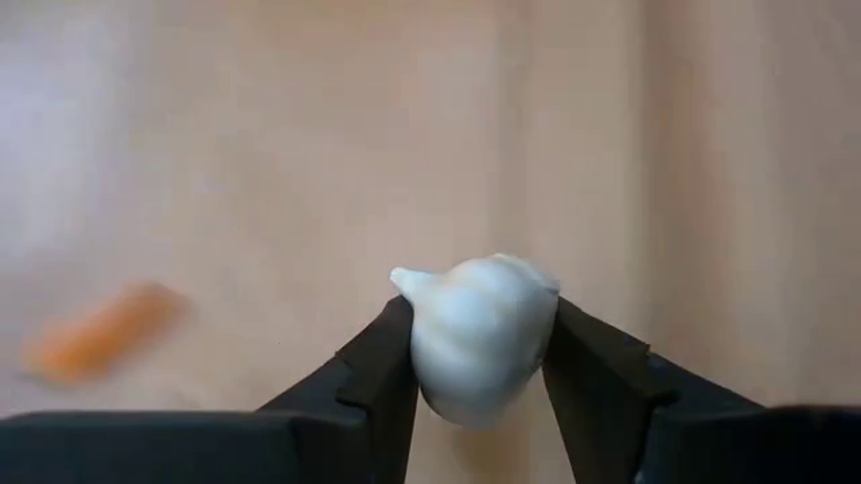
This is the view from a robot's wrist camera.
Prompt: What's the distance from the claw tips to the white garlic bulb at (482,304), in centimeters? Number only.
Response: 2.5

